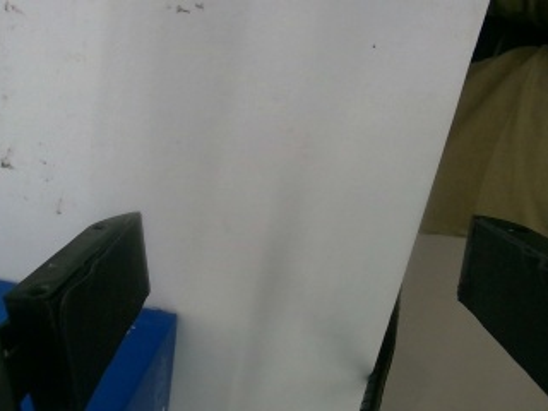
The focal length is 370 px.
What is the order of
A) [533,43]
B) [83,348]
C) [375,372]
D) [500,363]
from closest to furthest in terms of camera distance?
[83,348] → [375,372] → [533,43] → [500,363]

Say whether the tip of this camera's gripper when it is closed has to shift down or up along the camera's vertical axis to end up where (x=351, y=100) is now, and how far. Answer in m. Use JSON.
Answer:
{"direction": "up", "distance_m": 0.067}

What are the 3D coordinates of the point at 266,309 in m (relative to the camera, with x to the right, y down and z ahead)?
(-0.005, 0.068, 0.243)

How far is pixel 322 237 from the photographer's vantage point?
0.758 feet

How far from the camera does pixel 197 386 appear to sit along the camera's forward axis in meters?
0.258

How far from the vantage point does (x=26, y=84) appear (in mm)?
215

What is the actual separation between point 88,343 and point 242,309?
18.0 cm

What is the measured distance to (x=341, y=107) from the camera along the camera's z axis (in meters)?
0.213

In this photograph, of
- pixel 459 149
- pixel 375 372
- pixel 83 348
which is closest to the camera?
pixel 83 348

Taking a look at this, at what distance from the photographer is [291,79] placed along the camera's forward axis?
0.691ft

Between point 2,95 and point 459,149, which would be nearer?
point 2,95

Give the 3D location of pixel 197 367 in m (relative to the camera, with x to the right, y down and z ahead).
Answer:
(-0.053, 0.112, 0.255)

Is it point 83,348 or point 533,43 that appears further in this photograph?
point 533,43

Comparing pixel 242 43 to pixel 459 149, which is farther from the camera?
pixel 459 149

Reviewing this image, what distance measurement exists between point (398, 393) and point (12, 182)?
101.1 cm

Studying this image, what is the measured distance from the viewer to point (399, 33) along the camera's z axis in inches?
8.04

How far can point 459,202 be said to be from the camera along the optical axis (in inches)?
12.56

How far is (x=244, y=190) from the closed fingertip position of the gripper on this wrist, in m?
0.116

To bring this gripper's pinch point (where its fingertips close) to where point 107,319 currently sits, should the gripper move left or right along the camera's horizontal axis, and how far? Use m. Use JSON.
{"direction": "left", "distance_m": 0.042}

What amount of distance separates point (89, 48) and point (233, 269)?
0.511 ft

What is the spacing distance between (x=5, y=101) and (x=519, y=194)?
366 mm

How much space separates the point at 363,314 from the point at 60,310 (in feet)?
0.692

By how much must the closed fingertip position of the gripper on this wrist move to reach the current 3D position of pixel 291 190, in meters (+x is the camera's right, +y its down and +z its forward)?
(0.004, -0.016, 0.111)

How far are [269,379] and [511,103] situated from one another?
0.283 m

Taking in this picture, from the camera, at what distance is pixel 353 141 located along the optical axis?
0.714ft

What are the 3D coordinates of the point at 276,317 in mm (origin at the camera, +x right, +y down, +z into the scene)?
(1, 74, 244)

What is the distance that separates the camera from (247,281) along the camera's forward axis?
239mm
